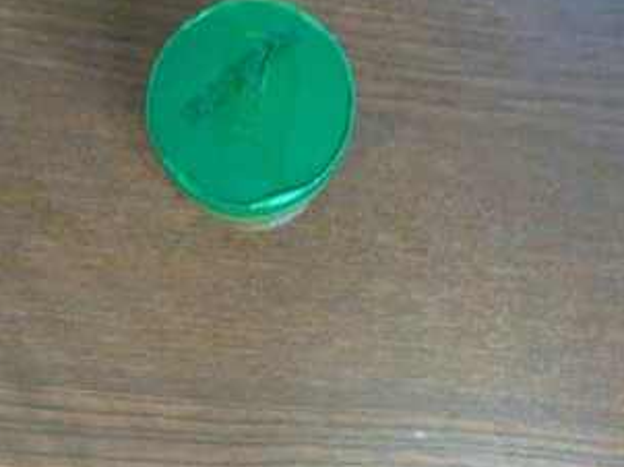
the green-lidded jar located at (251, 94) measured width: 6.6 cm
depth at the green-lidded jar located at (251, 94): 21.0 cm
